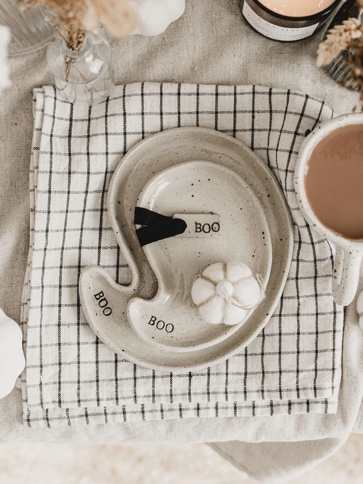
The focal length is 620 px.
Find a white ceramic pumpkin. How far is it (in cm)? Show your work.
Position in the image: (226, 293)
Endpoints: (196, 304), (257, 281)
Size in pixels = √((257 - 196)² + (304 - 281)²) = 65 px
Actual size ≈ 5.1 cm
Depth = focal length · actual size / size in pixels = 620 · 5.1 / 65 = 48.6 cm
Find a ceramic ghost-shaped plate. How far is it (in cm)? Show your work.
Position in the image: (186, 257)
Endpoints: (145, 366), (229, 136)
Size in pixels = √((229 - 145)² + (366 - 136)²) = 245 px
Actual size ≈ 20.2 cm
Depth = focal length · actual size / size in pixels = 620 · 20.2 / 245 = 51.1 cm
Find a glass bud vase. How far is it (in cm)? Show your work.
Position in the image: (82, 69)
Endpoints: (57, 33), (102, 100)
Size in pixels = √((102 - 57)² + (100 - 33)²) = 81 px
Actual size ≈ 6.3 cm
Depth = focal length · actual size / size in pixels = 620 · 6.3 / 81 = 48.2 cm
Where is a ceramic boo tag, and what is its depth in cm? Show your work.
Position in the image: (200, 225)
Endpoints: (172, 218), (222, 227)
Size in pixels = √((222 - 172)² + (227 - 218)²) = 51 px
Actual size ≈ 4.1 cm
Depth = focal length · actual size / size in pixels = 620 · 4.1 / 51 = 49.8 cm
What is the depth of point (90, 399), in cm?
52.0
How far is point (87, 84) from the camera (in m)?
0.496
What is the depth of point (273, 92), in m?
0.510
